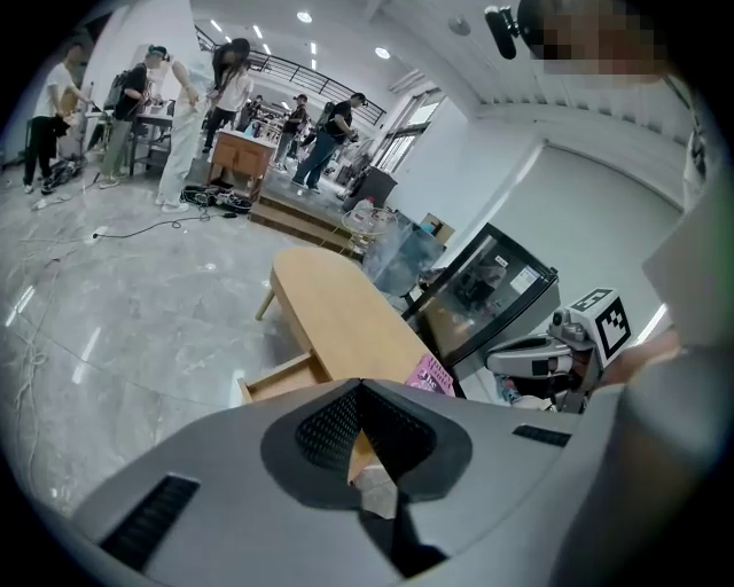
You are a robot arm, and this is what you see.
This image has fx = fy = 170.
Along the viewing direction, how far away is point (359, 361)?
The depth is 51.0 cm.
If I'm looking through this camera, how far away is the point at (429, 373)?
It's roughly 59.6 cm from the lens.
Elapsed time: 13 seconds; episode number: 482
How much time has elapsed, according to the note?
The elapsed time is 13 seconds.
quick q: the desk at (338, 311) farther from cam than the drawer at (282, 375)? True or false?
true
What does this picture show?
A tilted wide-angle view from a gripper shows a large room with a light wooden table that has an open drawer, a dark-framed glass-door cabinet, another gripper with a black-and-white marker, and several people standing in the background.
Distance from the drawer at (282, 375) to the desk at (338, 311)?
My estimate is 29.0 cm.
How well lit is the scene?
The room is brightly lit, with ceiling lights on and reflections showing on the shiny floor.
